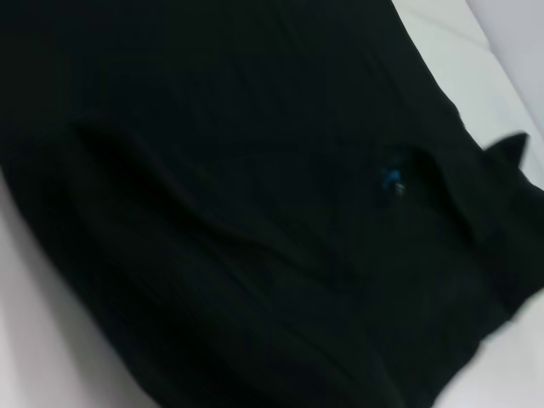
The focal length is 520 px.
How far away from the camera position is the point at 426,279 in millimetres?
374

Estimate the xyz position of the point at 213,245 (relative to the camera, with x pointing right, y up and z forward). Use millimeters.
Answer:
(-25, -18, 243)

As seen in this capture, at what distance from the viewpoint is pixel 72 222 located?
0.657 ft

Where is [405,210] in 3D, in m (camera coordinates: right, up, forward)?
(0.109, -0.002, 0.406)

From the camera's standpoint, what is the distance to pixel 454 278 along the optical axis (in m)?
0.407

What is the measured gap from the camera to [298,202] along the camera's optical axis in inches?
12.28

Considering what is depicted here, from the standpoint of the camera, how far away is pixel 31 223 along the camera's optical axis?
190 mm

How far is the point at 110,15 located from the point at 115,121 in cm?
6.9

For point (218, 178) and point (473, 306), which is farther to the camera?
point (473, 306)

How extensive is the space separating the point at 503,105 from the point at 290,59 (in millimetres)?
535

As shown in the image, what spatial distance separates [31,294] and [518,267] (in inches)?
17.52

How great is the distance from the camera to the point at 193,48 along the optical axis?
0.303 metres

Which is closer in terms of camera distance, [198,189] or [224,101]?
[198,189]

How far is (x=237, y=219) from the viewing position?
0.263 metres

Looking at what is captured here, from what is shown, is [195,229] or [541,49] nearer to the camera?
[195,229]

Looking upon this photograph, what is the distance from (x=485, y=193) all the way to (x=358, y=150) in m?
0.205

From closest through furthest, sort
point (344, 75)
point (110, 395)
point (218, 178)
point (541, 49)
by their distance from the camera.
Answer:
point (110, 395), point (218, 178), point (344, 75), point (541, 49)

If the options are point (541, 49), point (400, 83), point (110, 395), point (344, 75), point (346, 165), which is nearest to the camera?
point (110, 395)

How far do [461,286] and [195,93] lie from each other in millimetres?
263

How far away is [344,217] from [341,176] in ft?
0.117

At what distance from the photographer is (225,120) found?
0.971ft

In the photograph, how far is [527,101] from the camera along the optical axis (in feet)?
2.825

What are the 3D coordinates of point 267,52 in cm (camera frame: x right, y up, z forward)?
(0.1, 10.8, 36.2)
